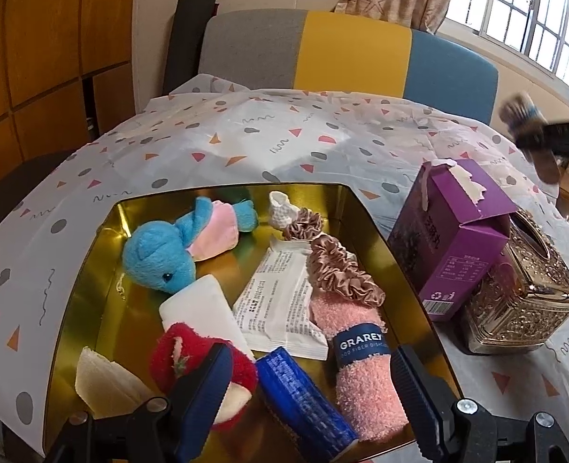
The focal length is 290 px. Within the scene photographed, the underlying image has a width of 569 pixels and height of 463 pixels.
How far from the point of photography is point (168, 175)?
437mm

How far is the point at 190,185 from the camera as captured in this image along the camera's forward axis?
1.329 feet

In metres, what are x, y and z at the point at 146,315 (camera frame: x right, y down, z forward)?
(-0.130, 0.073, 0.237)

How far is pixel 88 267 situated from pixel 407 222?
31.0cm

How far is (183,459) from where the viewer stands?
0.054 metres

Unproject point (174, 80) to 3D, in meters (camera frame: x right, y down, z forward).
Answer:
(-0.468, -0.644, 1.032)

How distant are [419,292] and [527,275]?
0.329 feet

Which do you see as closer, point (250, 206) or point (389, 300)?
point (389, 300)

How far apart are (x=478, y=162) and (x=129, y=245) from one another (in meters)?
0.702

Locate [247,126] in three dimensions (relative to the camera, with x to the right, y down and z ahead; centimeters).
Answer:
(-7.7, -21.3, 55.2)

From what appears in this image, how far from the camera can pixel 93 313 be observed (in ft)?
0.708

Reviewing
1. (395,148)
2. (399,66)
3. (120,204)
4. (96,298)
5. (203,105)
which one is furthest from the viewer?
(399,66)

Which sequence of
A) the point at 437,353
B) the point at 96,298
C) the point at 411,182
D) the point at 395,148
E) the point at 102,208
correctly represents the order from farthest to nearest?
the point at 395,148, the point at 411,182, the point at 102,208, the point at 96,298, the point at 437,353

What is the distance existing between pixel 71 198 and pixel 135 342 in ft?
1.106

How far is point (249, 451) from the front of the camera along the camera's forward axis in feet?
0.499

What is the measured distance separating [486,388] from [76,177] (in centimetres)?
71.1

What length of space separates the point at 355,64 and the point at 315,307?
942 millimetres

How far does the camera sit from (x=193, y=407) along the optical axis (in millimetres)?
70

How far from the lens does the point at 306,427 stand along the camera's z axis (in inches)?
4.95

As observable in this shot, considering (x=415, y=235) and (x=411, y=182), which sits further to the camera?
(x=411, y=182)

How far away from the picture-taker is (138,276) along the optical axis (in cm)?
21.4

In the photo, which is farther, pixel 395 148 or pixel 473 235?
pixel 395 148

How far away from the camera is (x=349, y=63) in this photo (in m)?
0.867
